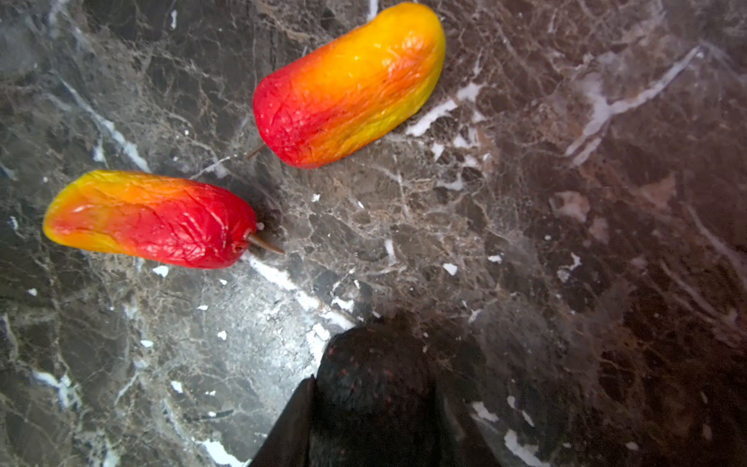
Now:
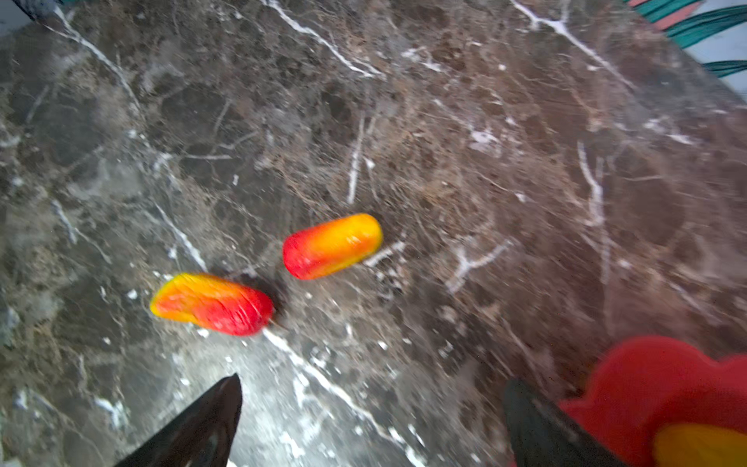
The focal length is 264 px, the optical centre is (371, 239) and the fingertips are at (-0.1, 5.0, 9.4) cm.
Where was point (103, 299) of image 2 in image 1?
[17, 234]
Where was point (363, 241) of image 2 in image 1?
[410, 59]
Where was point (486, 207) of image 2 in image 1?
out of view
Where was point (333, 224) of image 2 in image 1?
[346, 39]
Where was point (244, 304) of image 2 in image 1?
[193, 209]
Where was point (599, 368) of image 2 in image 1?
out of view
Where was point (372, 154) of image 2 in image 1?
out of view
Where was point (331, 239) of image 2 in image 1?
[343, 65]
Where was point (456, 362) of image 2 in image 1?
[591, 289]
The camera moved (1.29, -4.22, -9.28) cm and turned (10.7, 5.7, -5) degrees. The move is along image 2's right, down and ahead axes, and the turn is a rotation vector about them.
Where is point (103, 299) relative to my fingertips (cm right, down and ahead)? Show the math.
Match in image 1: (17, 234)
Lens distortion: small
Without the rotation = (17, 234) rotated by (-10.7, -5.7, 5) degrees = (-69, 249)
Parallax in x = -69 − 103 = -172 px
Pixels from centre = -69 − 371 = -440 px
Depth = (focal length × move right − pixels from centre × move ahead) ÷ parallax = (264 × 1.29 − (-440) × (-9.28)) ÷ (-172) = (340.56 − 4083.2) ÷ (-172) = -3742.64 ÷ (-172) = 21.8 cm
Right of the camera ≈ -22.2 cm
Down from the camera ≈ 4.6 cm
Offset = (right, down, depth) − fingertips = (-22.2, 4.6, 21.8) − (-0.1, 5.0, 9.4) = (-22.1, -0.4, 12.4) cm
Is that point where the fingertips would close? no
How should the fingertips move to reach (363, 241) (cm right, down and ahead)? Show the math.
Match in image 1: (410, 59)
Lens distortion: small
Without the rotation = (410, 59) rotated by (-10.7, -5.7, 5) degrees = (393, 128)
Parallax in y = 128 − 241 = -113 px
Pixels from centre = 128 − 239 = -111 px
Depth = (focal length × move down − pixels from centre × move ahead) ÷ parallax = (264 × (-4.22) − (-111) × (-9.28)) ÷ (-113) = (-1114.08 − 1030.08) ÷ (-113) = -2144.16 ÷ (-113) = 19.0 cm
Right of the camera = (x − centre x) × depth ÷ focal length = (363 − 371) × 19.0 ÷ 264 = -0.6 cm
Down from the camera = (y − centre y) × depth ÷ focal length = (241 − 239) × 19.0 ÷ 264 = 0.1 cm
Offset = (right, down, depth) − fingertips = (-0.6, 0.1, 19.0) − (-0.1, 5.0, 9.4) = (-0.5, -4.9, 9.6) cm
Is that point where the fingertips would close? no
